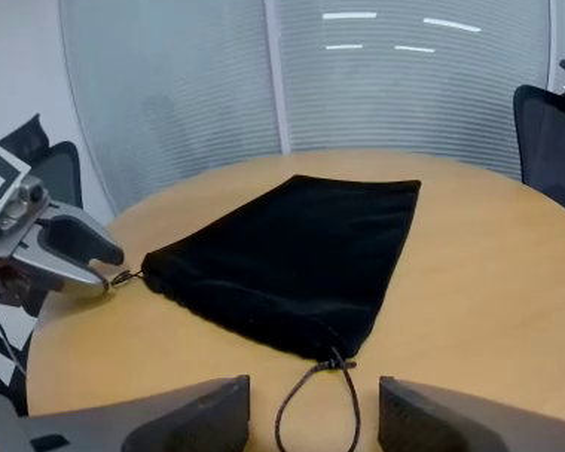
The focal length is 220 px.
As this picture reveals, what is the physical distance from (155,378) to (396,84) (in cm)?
98.7

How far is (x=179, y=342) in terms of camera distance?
149 millimetres

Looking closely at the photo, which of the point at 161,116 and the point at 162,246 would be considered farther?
the point at 161,116

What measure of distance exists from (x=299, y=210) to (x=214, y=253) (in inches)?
5.00

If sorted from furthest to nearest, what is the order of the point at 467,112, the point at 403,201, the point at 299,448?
1. the point at 467,112
2. the point at 403,201
3. the point at 299,448

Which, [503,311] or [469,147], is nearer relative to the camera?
[503,311]

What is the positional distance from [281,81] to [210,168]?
47.9 cm

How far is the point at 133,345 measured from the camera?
0.152m

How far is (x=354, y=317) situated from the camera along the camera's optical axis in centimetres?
13.3

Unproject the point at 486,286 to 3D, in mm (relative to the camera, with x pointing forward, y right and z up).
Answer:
(140, 174, -45)

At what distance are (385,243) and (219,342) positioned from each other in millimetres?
175

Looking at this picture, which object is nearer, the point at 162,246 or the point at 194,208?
the point at 162,246

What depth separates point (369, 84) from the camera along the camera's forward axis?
2.412 ft

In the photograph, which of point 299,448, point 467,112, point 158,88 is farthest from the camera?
point 158,88

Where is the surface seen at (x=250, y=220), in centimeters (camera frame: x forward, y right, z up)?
(30.5, -4.3, 0.7)

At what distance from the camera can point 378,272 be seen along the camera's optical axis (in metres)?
0.172

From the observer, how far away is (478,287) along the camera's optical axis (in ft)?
0.463

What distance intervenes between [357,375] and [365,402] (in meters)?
0.017

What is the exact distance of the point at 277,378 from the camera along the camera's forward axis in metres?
0.113

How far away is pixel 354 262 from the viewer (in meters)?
0.189

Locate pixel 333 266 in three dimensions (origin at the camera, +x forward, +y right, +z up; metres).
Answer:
(0.188, 0.044, -0.035)

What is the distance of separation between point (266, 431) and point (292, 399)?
0.022m

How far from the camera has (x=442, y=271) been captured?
0.167 meters
